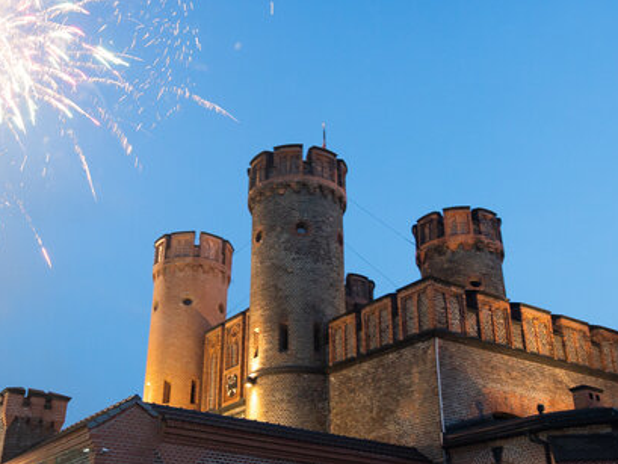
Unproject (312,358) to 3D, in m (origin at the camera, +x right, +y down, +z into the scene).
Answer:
(0.08, 4.61, 25.67)

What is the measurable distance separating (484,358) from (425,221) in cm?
1083

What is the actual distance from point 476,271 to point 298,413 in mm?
10411

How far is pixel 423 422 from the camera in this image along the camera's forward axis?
2120 centimetres

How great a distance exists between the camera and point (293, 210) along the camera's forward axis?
27895mm

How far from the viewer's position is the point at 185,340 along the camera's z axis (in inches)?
1329

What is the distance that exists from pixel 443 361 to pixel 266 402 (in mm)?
7085

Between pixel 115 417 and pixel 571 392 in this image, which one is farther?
pixel 571 392

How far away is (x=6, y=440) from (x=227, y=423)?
9.98 m

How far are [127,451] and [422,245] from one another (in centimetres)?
1956

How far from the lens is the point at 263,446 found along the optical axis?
58.0 ft

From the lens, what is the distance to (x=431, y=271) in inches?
1232

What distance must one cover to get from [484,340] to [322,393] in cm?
605

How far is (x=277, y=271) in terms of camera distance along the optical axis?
27.0m

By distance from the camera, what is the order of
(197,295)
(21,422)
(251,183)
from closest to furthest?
1. (21,422)
2. (251,183)
3. (197,295)

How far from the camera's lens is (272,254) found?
89.7 feet

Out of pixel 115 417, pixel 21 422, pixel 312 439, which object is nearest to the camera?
pixel 115 417

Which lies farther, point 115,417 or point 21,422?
point 21,422

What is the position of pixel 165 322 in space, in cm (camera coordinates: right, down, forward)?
(-702, 444, 3425)

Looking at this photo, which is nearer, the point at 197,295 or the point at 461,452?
the point at 461,452

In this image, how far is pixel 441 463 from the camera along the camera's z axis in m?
20.3

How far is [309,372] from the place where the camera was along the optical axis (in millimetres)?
25289

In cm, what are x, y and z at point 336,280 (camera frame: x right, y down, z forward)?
(102, 190, 2769)
